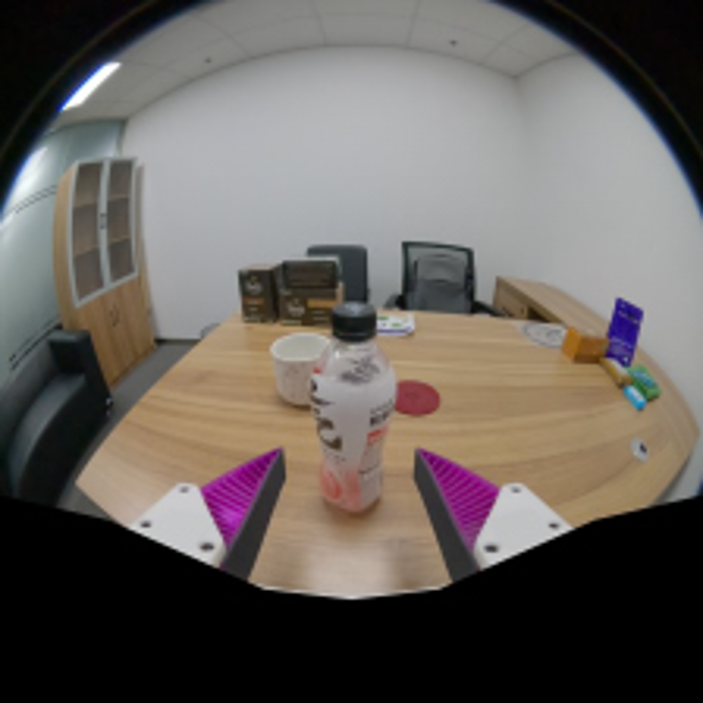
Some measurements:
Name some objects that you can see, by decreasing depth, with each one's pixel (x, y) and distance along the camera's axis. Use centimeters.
black mesh office chair: [353, 258]; 155.2 cm
black mesh office chair: [434, 277]; 131.2 cm
dark brown box: [296, 305]; 66.3 cm
dark brown box: [258, 280]; 64.8 cm
dark brown box: [318, 271]; 62.2 cm
white cup: [296, 356]; 44.1 cm
red round coaster: [415, 397]; 43.3 cm
plastic bottle: [353, 387]; 17.8 cm

